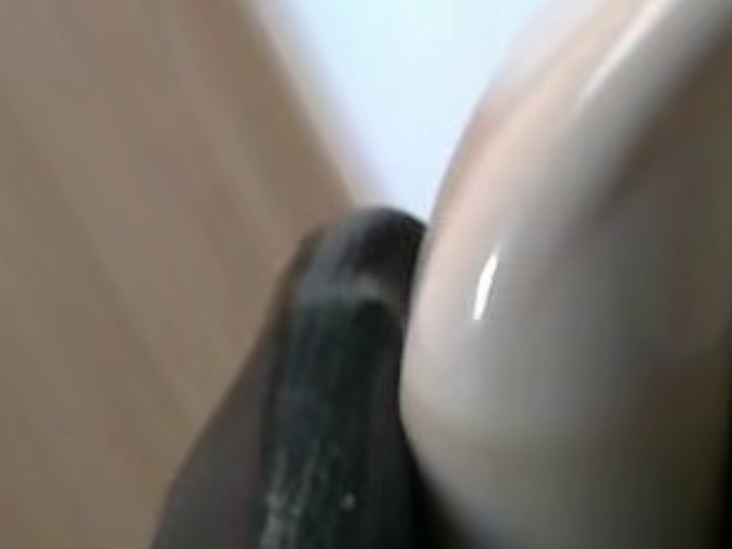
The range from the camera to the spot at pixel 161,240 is 0.920 m.
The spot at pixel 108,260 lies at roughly 0.900 m from the camera.
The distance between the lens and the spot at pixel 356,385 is 0.061 m.
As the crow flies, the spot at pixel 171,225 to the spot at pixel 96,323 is 0.109 m.
